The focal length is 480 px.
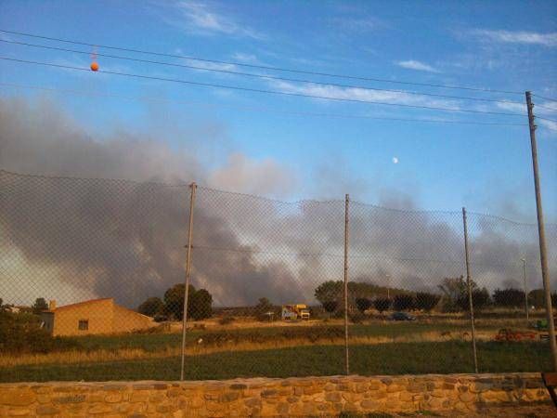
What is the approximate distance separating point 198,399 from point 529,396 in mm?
5255

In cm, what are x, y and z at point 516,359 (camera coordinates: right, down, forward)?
(617, 391, 1233)

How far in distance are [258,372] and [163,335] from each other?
140 inches

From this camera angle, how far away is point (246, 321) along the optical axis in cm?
789

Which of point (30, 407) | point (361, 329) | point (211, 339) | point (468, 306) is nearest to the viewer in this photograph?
point (30, 407)

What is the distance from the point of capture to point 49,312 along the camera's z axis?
752 cm

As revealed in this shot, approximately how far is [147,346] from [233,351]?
14.0ft

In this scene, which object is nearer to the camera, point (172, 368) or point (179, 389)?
point (179, 389)

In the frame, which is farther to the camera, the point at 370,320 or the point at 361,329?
the point at 361,329

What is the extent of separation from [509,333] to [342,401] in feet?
43.0

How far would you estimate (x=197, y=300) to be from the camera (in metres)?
7.21

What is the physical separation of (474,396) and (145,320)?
17.6ft

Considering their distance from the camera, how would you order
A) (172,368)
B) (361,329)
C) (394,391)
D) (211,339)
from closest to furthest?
(394,391), (172,368), (211,339), (361,329)

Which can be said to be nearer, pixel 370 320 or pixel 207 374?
pixel 207 374

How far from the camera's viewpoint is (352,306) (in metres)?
8.38

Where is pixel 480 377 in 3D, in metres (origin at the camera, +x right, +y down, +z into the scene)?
(3.15, 2.63, 7.43)

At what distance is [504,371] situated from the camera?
991 cm

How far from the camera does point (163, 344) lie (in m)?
15.5

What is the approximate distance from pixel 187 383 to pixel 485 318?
358 inches

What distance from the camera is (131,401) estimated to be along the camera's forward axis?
5.98m

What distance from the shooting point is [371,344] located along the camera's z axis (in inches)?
777

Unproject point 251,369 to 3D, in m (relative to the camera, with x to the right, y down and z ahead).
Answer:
(-0.69, 4.05, 12.03)

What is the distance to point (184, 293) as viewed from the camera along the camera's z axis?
684cm
